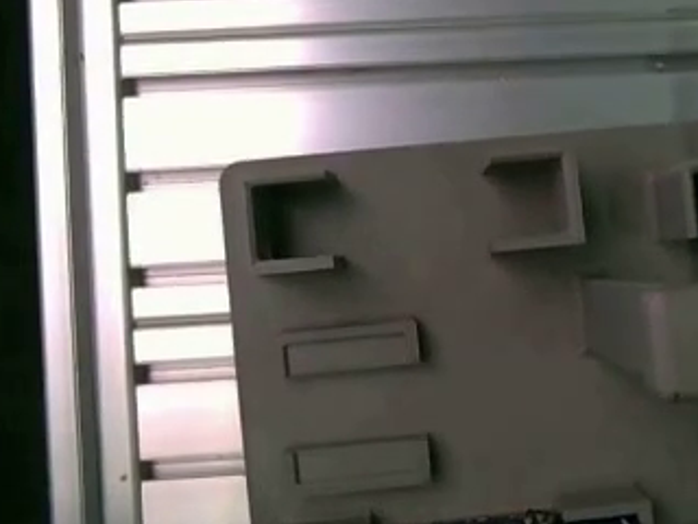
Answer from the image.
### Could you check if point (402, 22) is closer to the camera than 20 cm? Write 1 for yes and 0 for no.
0

